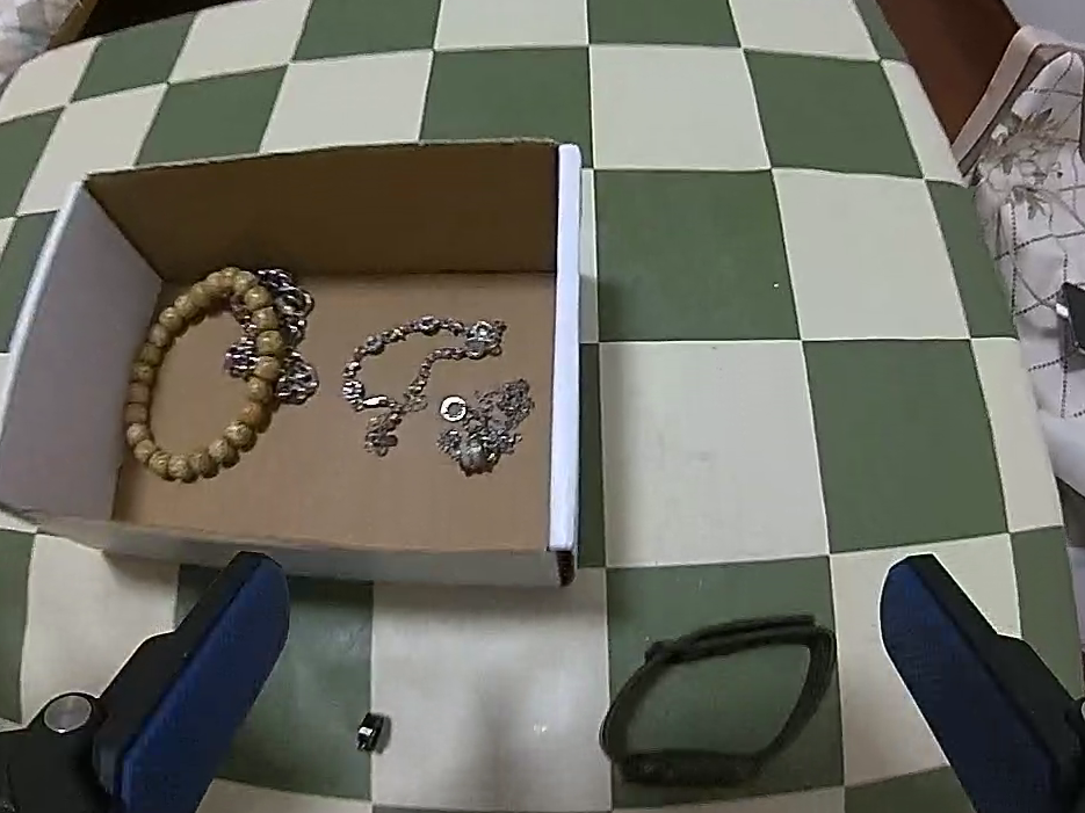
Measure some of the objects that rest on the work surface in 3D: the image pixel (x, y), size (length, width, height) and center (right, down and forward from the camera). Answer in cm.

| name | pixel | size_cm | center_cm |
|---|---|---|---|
| black bracelet | [662, 768] | [7.3, 5.3, 2.0] | [5.5, 9.3, 20.1] |

